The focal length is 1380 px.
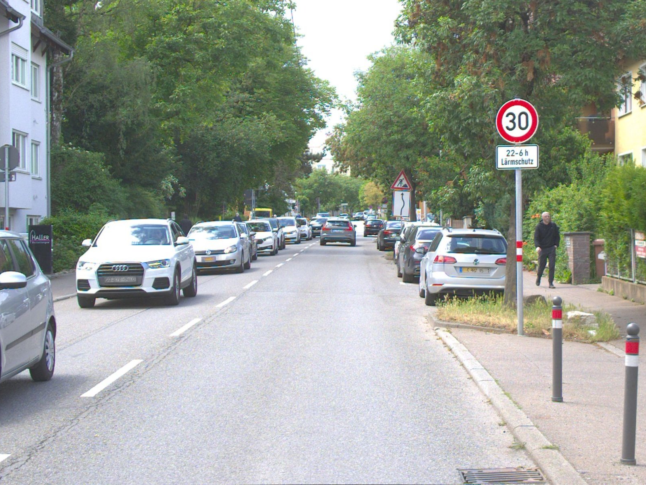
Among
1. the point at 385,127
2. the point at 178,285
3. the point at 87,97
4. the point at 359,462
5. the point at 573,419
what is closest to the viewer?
the point at 359,462

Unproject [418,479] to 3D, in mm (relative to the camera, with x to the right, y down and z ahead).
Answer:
(579, 1432, 8407)

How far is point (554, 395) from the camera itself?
40.0ft

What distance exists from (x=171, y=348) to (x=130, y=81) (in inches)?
1517

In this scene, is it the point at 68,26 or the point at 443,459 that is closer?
the point at 443,459

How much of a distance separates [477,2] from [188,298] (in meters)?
7.86

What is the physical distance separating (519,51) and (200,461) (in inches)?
453

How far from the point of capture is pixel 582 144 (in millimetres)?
47442

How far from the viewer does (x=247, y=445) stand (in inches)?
381

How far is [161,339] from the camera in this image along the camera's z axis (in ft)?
57.7

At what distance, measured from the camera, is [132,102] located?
5378 cm

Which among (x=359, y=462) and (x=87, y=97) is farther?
(x=87, y=97)

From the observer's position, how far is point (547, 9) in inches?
760

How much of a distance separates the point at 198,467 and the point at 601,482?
8.21 feet

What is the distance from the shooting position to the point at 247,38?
60.2m

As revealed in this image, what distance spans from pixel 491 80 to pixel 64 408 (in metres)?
10.4

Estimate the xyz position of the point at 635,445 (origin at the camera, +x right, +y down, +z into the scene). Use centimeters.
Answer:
(191, 123, 846)

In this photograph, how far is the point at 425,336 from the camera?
1875 centimetres

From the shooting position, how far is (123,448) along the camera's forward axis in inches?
372

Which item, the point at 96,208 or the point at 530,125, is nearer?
the point at 530,125

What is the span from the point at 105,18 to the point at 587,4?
36.8 meters

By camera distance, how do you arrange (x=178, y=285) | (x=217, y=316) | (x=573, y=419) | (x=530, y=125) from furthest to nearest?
(x=178, y=285) > (x=217, y=316) > (x=530, y=125) > (x=573, y=419)

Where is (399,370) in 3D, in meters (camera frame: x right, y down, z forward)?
(0.80, 1.33, 14.50)
